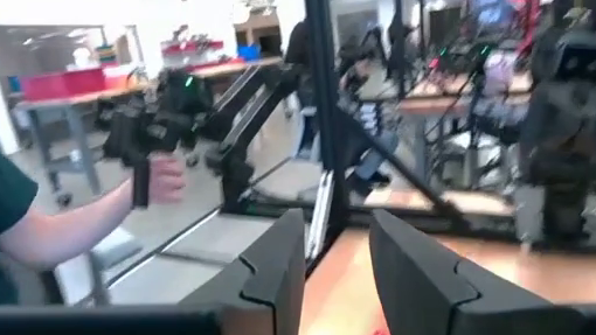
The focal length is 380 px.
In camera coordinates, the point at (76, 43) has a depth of 170.3 in.
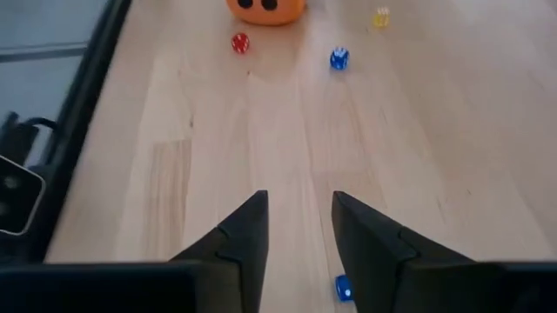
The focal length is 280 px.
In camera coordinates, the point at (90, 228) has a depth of 7.8 in.
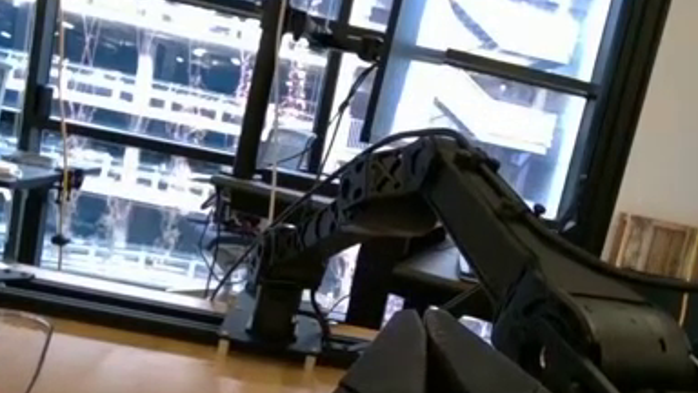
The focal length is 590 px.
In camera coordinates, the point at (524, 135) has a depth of 99.4 in.
